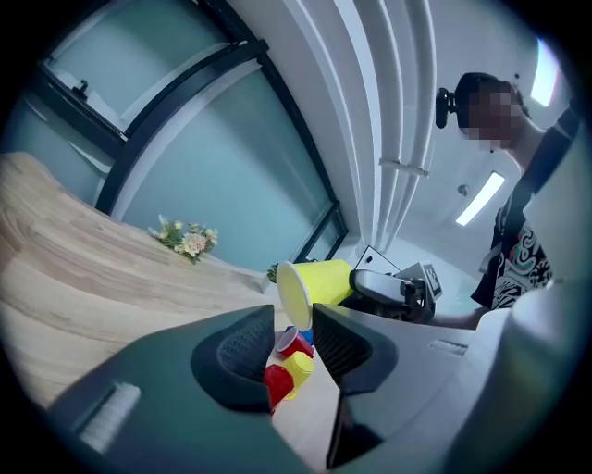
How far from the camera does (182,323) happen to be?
0.617 ft

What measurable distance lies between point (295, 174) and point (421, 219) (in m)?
3.377

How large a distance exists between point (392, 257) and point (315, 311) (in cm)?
338.4

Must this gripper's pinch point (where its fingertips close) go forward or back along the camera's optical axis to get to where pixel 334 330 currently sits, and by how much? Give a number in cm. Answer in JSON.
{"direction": "back", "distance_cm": 3.0}

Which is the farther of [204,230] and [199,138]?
[199,138]

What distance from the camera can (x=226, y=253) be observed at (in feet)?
3.240

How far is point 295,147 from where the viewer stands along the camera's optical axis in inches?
40.01

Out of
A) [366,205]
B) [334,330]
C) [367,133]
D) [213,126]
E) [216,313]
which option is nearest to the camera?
[334,330]

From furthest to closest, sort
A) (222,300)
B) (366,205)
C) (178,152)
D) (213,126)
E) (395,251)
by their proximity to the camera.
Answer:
(395,251), (366,205), (213,126), (178,152), (222,300)

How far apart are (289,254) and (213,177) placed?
1.115 metres

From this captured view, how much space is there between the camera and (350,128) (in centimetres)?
84.8

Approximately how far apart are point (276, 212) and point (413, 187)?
128.4 centimetres

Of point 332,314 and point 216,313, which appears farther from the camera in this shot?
point 216,313

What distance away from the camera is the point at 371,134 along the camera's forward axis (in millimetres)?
863

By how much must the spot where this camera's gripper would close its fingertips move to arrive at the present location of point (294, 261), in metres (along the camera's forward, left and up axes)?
(1.549, 0.022, -0.268)

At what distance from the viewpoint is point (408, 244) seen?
2662 millimetres

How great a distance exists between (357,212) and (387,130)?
1047mm

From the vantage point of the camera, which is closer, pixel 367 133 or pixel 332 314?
pixel 332 314

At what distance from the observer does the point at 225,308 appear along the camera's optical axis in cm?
31.5

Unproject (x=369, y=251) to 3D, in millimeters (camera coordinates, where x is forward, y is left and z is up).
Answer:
(2248, -1285, -286)

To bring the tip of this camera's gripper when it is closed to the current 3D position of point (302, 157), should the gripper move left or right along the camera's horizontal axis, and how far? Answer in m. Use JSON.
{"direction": "right", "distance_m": 0.046}

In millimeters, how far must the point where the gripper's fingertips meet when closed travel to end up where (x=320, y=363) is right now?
378

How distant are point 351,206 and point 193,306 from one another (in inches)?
68.82

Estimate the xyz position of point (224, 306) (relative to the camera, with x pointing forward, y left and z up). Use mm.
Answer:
(319, 188, -190)

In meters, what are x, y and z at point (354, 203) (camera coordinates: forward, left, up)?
(1.526, -0.686, 0.370)

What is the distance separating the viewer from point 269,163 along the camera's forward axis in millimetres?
930

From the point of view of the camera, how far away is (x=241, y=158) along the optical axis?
77.9cm
